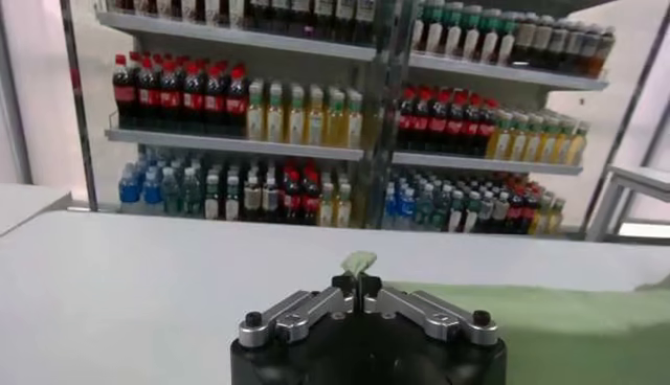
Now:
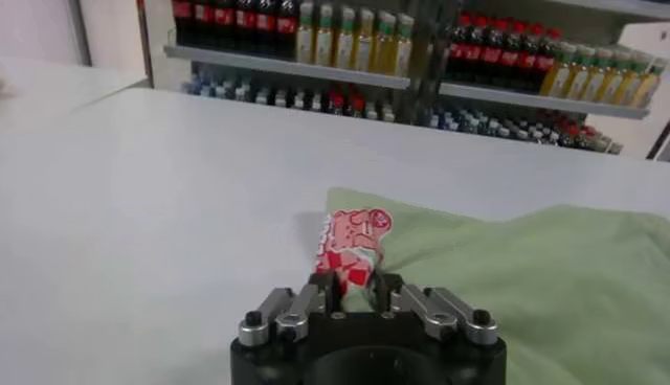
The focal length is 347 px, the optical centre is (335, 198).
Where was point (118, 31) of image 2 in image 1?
[58, 110]
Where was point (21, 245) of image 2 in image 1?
out of view
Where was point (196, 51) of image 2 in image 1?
[141, 134]
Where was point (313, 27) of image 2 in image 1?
[263, 106]
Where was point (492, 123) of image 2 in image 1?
[446, 187]
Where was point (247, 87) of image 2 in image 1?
[198, 165]
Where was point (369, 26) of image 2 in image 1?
[319, 103]
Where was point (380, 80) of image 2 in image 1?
[334, 152]
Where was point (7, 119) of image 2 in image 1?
out of view
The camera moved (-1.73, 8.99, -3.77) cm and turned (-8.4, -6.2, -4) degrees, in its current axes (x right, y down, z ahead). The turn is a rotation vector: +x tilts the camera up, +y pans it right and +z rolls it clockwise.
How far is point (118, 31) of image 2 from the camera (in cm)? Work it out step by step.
Same point in image 1: (58, 110)
Lens distortion: small
With the camera's turn undone = (58, 110) rotated by (8.4, 6.2, 4) degrees = (111, 45)
Parallax in y = 45 - 31 = 14 px
Pixels from centre = 45 - 198 = -153 px
Depth = (focal length * move down - pixels from centre * move ahead) / parallax = (347 * 8.99 - (-153) * (-3.77)) / 14 = (3119.53 - 576.81) / 14 = 2542.72 / 14 = 181.6 cm
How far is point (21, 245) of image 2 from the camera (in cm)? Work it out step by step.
Same point in image 1: out of view, so can't triangulate
Depth: about 22.3 cm
